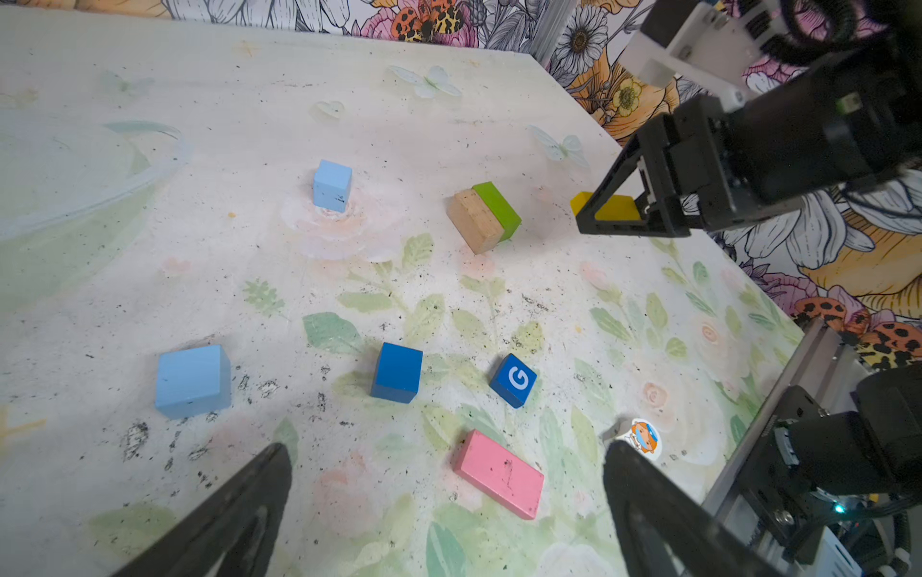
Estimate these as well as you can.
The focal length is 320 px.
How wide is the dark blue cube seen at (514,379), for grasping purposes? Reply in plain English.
Measured across, the dark blue cube seen at (514,379) comes to 3.1 cm.

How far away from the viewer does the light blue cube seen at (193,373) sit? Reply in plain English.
In this image, the depth of the light blue cube seen at (193,373) is roughly 18.9 cm.

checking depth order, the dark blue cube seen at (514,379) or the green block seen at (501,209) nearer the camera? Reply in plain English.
In the depth comparison of the dark blue cube seen at (514,379) and the green block seen at (501,209), the closer one is the dark blue cube.

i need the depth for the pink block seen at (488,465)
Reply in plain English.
The pink block seen at (488,465) lies at roughly 22.9 cm from the camera.

